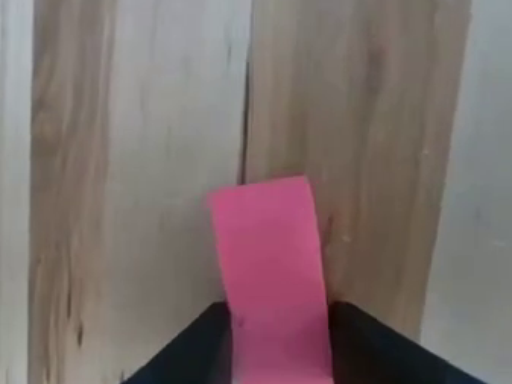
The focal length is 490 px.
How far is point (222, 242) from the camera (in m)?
0.092
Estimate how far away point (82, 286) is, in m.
0.097
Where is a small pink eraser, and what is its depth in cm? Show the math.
Position in the image: (263, 213)
Opposite edges: (229, 305), (324, 290)
Size in pixels = √((324 − 229)² + (305 − 290)²) = 96 px
Physical size ≈ 1.8 cm
Distance = focal length × physical size / size in pixels = 490 × 1.8 / 96 = 9.2 cm
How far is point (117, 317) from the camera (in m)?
0.098
